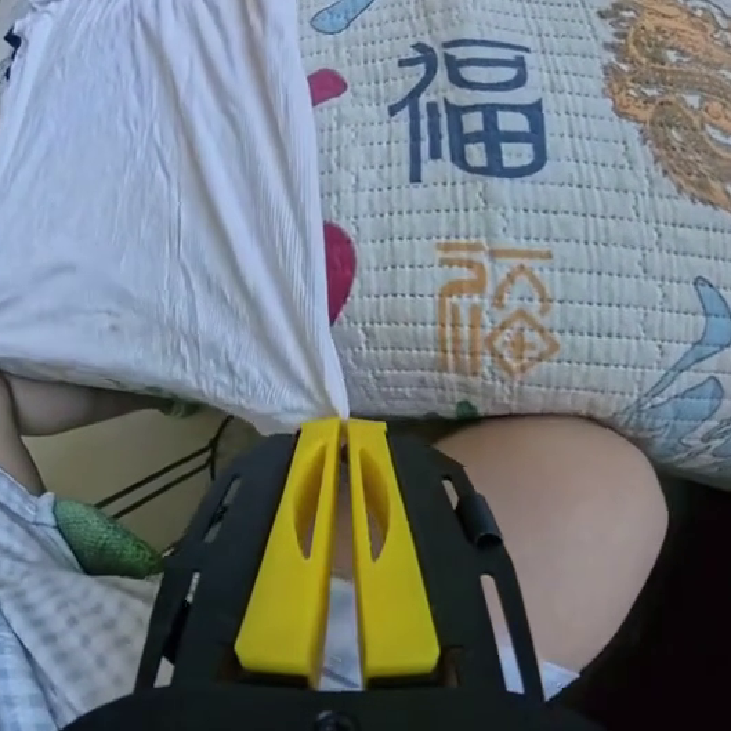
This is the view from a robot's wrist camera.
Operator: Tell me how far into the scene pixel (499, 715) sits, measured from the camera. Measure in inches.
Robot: Around 1.5 in.
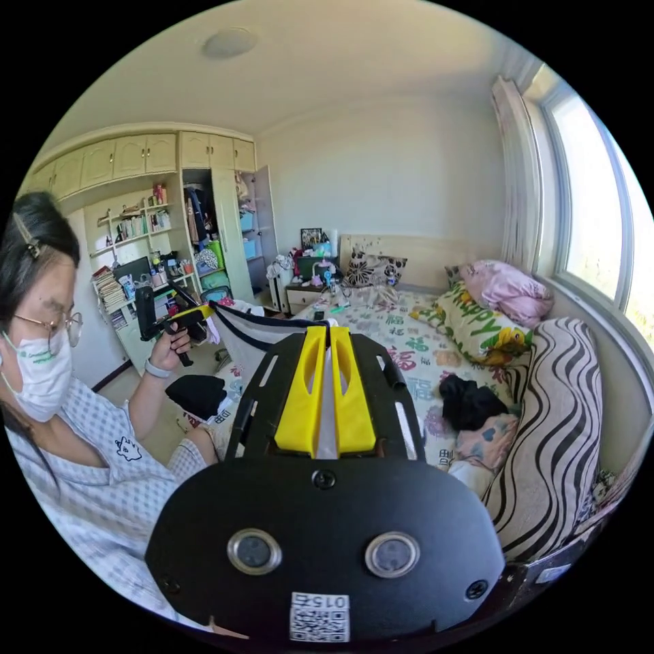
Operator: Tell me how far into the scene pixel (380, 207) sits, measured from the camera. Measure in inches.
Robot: Around 69.8 in.
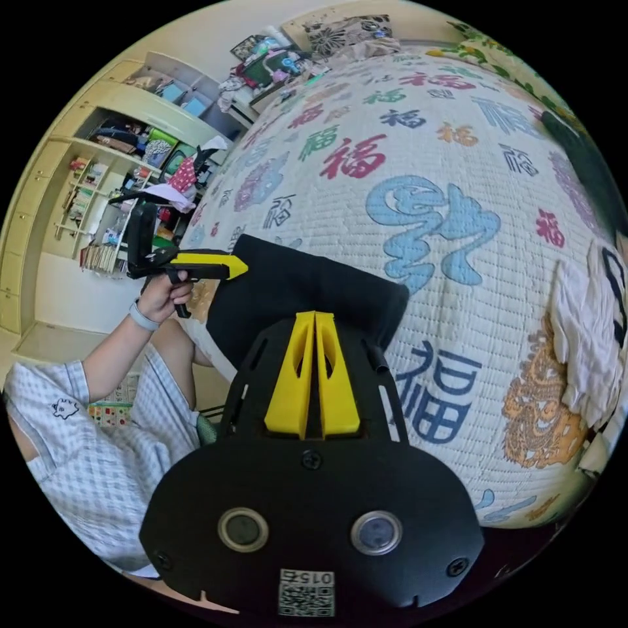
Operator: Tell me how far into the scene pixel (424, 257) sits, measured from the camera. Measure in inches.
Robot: Around 6.2 in.
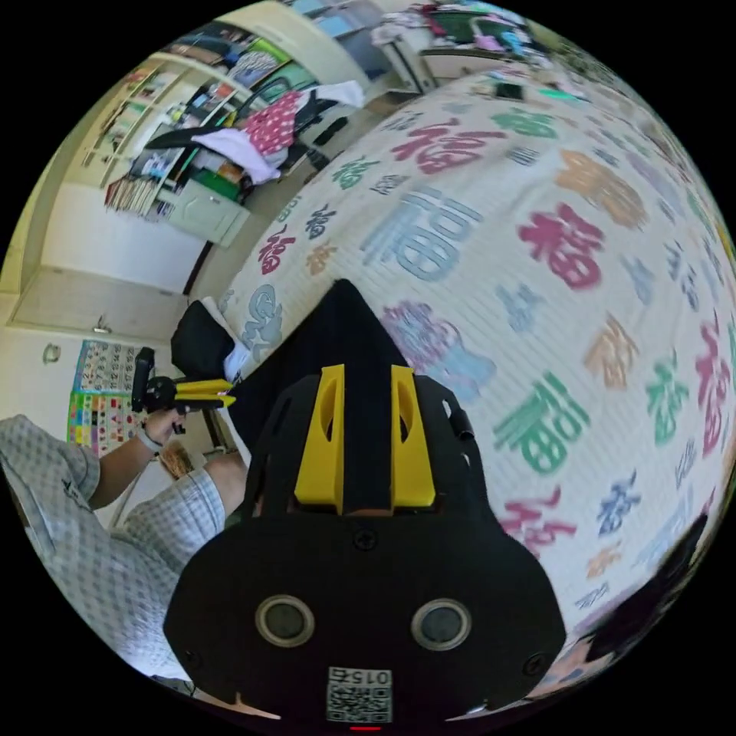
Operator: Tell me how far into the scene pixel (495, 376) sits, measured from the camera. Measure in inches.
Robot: Around 8.6 in.
